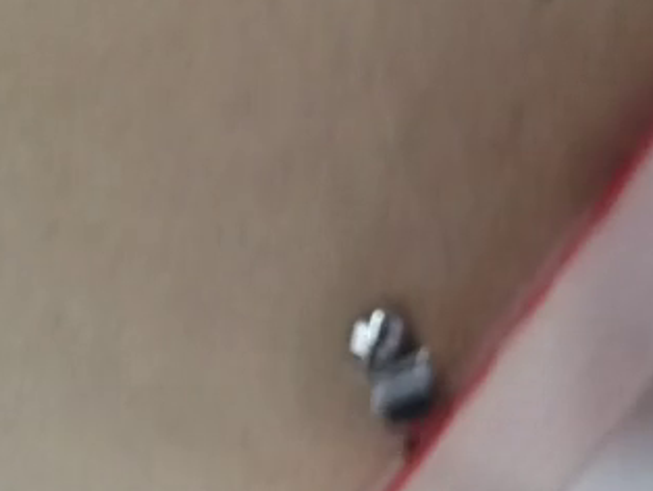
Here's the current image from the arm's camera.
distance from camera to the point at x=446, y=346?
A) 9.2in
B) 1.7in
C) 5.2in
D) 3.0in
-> C) 5.2in
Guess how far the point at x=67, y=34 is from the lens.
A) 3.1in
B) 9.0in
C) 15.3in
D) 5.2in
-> D) 5.2in
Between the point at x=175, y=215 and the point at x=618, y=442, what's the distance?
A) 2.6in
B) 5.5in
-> A) 2.6in
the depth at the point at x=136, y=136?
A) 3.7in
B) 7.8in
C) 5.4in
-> C) 5.4in
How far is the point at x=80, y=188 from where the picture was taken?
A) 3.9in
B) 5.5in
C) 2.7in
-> B) 5.5in
